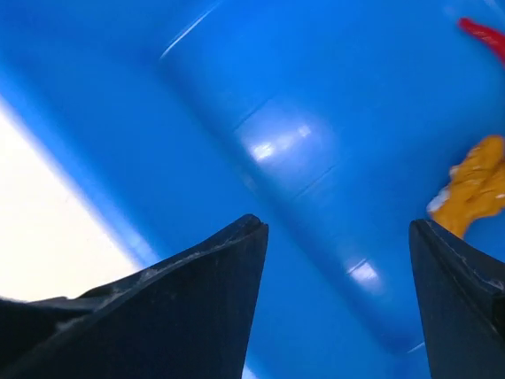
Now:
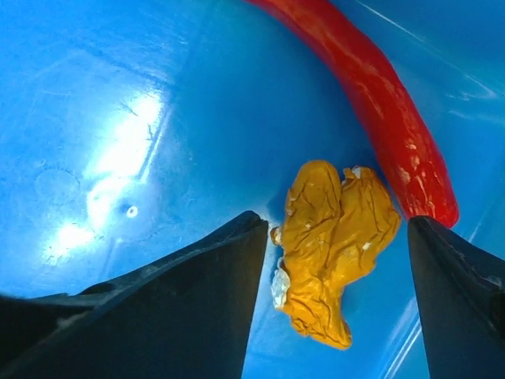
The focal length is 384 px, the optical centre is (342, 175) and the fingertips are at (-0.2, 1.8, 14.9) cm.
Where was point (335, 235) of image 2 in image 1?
[484, 184]
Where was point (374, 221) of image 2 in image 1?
out of view
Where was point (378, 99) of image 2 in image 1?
out of view
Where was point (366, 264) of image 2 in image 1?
[495, 208]
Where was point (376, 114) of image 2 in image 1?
out of view
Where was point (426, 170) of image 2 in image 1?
out of view
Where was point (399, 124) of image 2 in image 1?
out of view
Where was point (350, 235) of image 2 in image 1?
[492, 187]
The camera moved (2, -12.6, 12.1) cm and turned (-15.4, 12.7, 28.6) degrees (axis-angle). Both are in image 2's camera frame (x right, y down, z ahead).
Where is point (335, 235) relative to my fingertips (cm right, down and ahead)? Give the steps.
In image 1: (484, 184)
Lens distortion: small
Without the rotation = (484, 184) rotated by (15.4, -12.7, -28.6) degrees = (362, 36)
Parallax in y = 36 - 235 = -199 px
Pixels from centre = 36 - 175 = -139 px
Depth = (focal length × move down - pixels from centre × move ahead) / parallax = (384 × (-12.6) - (-139) × 12.1) / (-199) = (-4838.4 - (-1681.9)) / (-199) = -3156.5 / (-199) = 15.9 cm
Right of the camera = (x - centre x) × depth / focal length = (335 - 342) × 15.9 / 384 = -0.3 cm
Down from the camera = (y - centre y) × depth / focal length = (235 - 175) × 15.9 / 384 = 2.5 cm
From the fingertips = (right, down, depth) - fingertips = (-0.3, 2.5, 15.9) - (-0.2, 1.8, 14.9) = (-0.1, 0.7, 1.0) cm
Is that point where the fingertips would close? maybe
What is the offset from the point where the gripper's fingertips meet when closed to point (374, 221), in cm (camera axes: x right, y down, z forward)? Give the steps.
In image 1: out of view, so can't triangulate
Depth by eye ≈ 16.3 cm
Right of the camera = (x - centre x) × depth / focal length = (374 - 342) × 16.3 / 384 = 1.4 cm
Down from the camera = (y - centre y) × depth / focal length = (221 - 175) × 16.3 / 384 = 2.0 cm
From the fingertips = (right, down, depth) - fingertips = (1.4, 2.0, 16.3) - (-0.2, 1.8, 14.9) = (1.6, 0.2, 1.4) cm
Is that point where the fingertips would close? maybe
